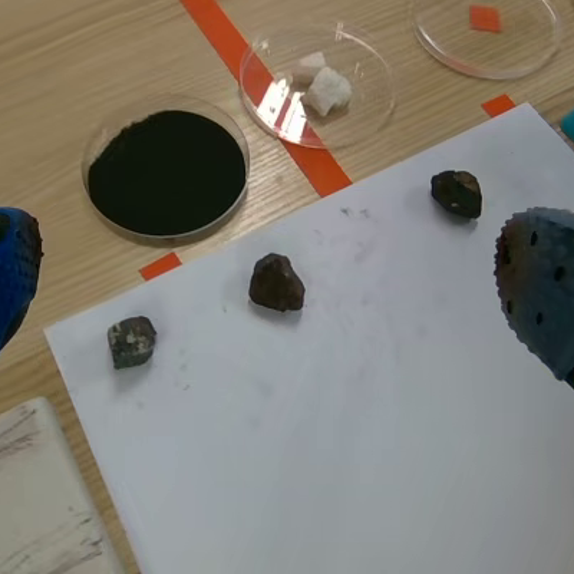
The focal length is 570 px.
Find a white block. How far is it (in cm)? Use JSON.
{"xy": [329, 89], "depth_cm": 31.6}
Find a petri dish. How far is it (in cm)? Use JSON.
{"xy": [271, 93], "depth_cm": 33.2}
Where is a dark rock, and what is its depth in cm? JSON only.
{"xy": [276, 287], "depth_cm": 26.2}
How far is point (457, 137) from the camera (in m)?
0.32
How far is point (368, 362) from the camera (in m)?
0.26
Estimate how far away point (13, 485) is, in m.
0.23
